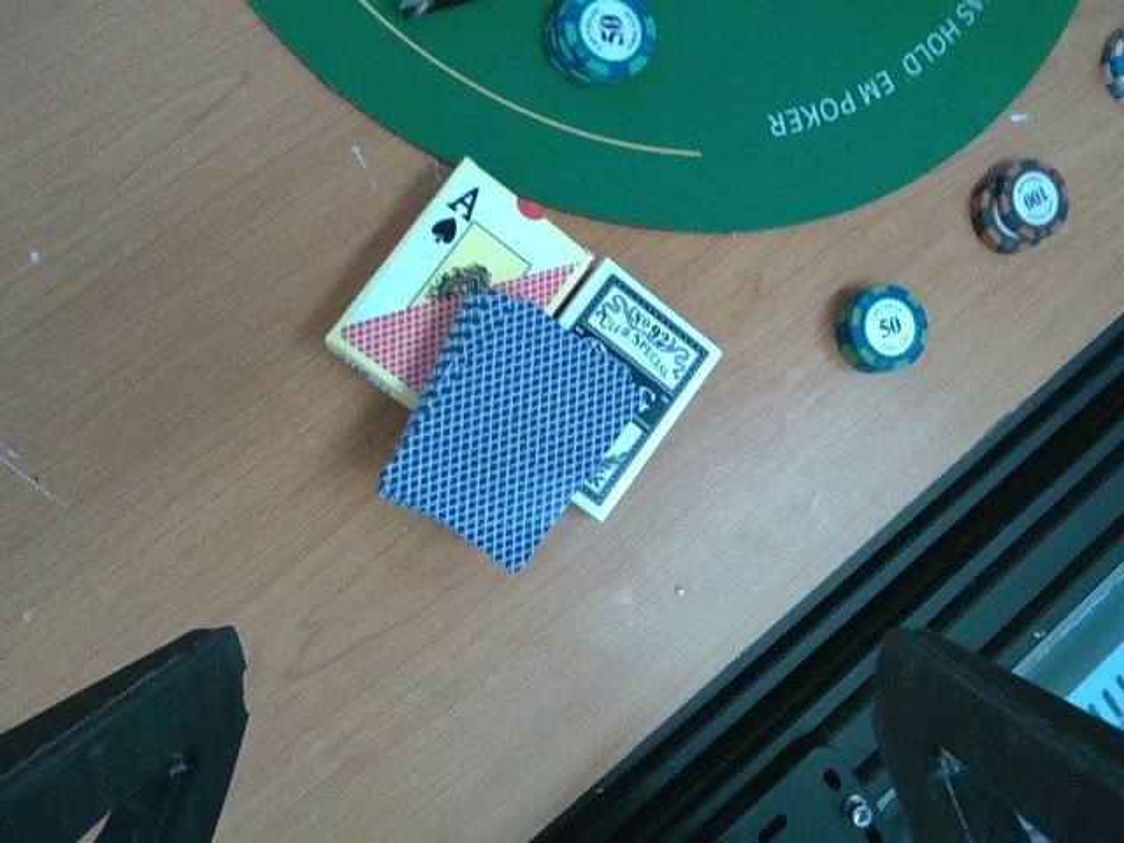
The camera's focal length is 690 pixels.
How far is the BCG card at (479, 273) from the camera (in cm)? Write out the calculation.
Physical size ≈ 9.5 cm
Opposite edges: (388, 392), (534, 203)
Size in pixels = sqrt((534 - 388)^2 + (392 - 203)^2) = 239 px
Distance = focal length * physical size / size in pixels = 690 * 9.5 / 239 = 27.4 cm
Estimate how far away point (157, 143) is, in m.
0.27
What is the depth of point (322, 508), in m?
0.28
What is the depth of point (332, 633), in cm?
27.7
